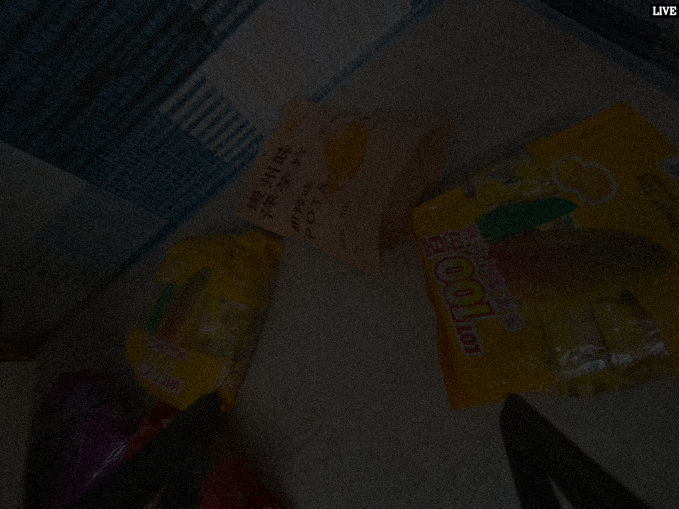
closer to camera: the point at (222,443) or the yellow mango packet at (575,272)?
The yellow mango packet at (575,272).
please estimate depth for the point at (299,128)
14.3 inches.
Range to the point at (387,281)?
10.3 inches.
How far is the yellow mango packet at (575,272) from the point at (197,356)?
11.9 inches.
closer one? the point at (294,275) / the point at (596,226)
The point at (596,226).
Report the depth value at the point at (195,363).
10.8 inches.
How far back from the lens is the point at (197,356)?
10.9 inches.
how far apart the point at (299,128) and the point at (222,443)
12.9 inches.
